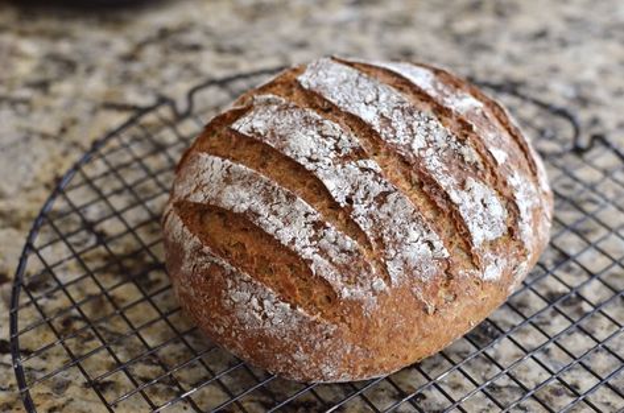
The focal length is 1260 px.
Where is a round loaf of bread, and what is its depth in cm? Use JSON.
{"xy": [354, 219], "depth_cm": 65.0}
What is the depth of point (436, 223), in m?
0.66
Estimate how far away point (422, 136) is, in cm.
68.3
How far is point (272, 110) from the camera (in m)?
0.70
